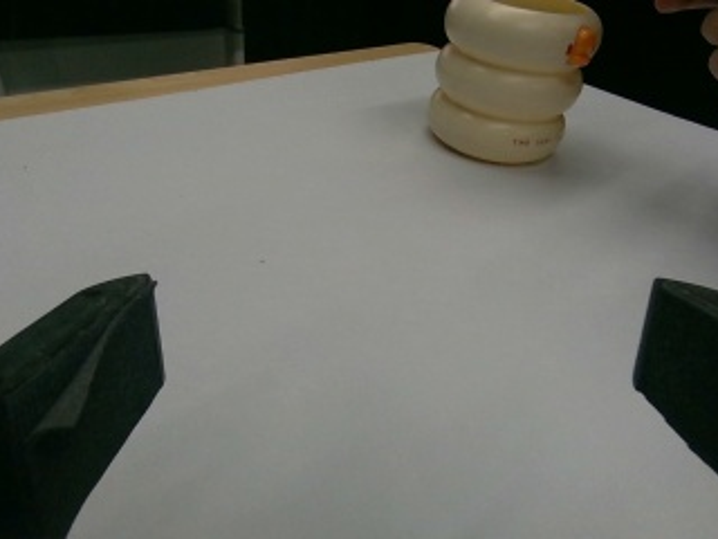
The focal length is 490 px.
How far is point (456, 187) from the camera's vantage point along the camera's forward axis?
0.325 m

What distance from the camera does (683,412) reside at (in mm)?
81

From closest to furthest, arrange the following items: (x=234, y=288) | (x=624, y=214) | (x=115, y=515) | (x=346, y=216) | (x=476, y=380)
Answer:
(x=115, y=515) → (x=476, y=380) → (x=234, y=288) → (x=346, y=216) → (x=624, y=214)

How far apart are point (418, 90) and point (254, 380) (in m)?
0.369

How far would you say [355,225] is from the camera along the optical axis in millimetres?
276

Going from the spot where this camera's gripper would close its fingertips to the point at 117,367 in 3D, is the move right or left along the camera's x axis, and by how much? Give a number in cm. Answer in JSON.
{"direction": "left", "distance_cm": 4.4}

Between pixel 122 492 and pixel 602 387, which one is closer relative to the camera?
pixel 122 492

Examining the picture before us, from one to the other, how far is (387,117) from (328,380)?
0.278 metres

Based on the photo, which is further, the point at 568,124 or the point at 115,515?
the point at 568,124

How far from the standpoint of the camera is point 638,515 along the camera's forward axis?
16.3 centimetres

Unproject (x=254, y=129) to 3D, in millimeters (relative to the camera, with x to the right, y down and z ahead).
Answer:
(-78, -104, 361)

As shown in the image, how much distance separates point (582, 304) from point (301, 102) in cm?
28.2

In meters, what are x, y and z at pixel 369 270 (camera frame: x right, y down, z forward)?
(0.005, 0.001, 0.246)

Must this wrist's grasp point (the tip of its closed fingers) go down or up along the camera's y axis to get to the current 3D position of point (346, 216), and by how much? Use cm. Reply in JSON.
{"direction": "up", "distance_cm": 3.8}

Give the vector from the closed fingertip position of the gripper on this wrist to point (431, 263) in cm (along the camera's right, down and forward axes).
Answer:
(3.1, -1.1, 14.4)

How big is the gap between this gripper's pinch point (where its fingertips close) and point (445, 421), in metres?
0.088

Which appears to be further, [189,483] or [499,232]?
[499,232]

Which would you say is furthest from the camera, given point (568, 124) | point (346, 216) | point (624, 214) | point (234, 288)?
point (568, 124)

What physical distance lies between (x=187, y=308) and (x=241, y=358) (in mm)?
38

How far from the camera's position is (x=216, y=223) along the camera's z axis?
263mm

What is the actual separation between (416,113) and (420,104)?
1.05 inches

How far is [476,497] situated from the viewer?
161 millimetres

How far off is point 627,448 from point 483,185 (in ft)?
0.635

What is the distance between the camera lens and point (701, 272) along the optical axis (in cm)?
28.1

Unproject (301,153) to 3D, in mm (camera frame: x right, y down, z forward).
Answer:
(-40, -80, 337)

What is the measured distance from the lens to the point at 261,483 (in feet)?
0.511

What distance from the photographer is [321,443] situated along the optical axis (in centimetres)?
17.0
